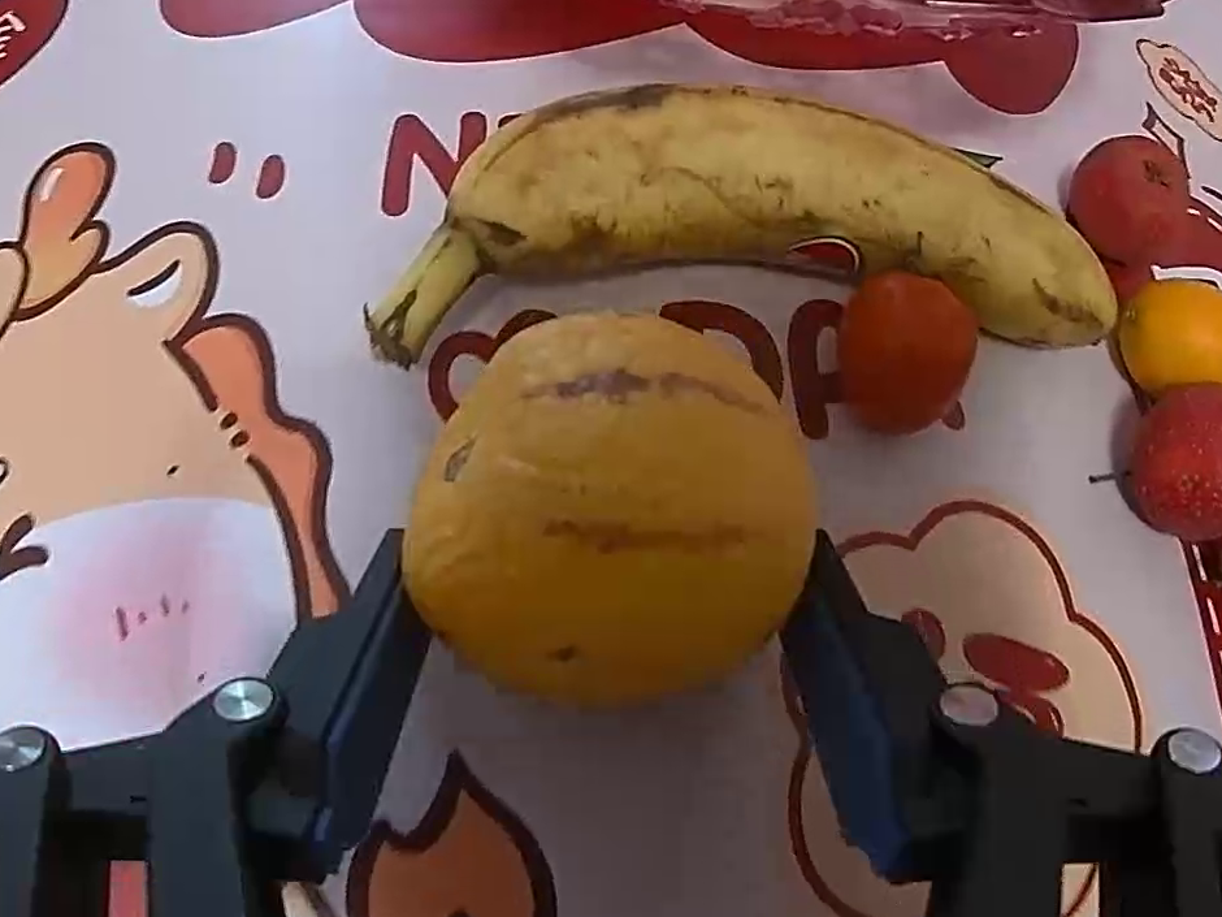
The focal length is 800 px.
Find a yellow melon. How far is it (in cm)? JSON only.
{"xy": [610, 537], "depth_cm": 8.2}
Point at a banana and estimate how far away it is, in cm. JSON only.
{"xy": [661, 173], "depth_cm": 14.5}
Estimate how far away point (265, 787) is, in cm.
6.7
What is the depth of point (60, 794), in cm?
6.0
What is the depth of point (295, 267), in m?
0.162
